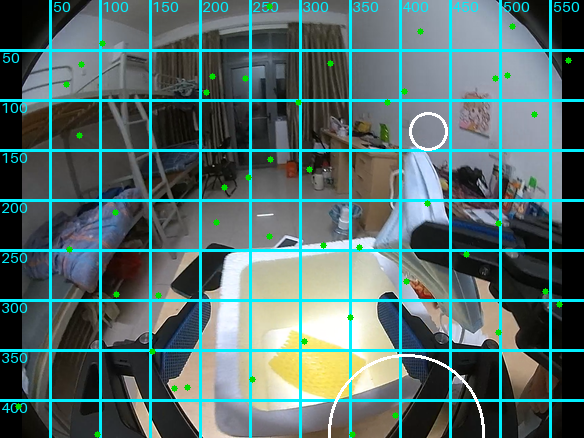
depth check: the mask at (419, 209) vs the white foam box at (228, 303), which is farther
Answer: the white foam box
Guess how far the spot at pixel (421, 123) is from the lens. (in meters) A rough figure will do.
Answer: 1.42 m
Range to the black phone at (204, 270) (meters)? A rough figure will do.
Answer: 0.41 m
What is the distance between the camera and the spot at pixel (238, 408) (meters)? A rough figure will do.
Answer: 0.09 m
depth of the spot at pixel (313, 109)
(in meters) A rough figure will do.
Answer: 2.97 m
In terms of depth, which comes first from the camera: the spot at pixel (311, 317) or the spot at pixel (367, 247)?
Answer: the spot at pixel (367, 247)
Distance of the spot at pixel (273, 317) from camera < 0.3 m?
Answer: yes
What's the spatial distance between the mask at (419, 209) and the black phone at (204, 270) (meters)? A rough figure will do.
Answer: 0.42 m
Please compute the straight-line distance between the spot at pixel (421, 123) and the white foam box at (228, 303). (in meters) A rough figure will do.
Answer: 2.04 m
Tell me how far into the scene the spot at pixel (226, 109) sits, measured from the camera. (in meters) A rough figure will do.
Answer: 2.90 m
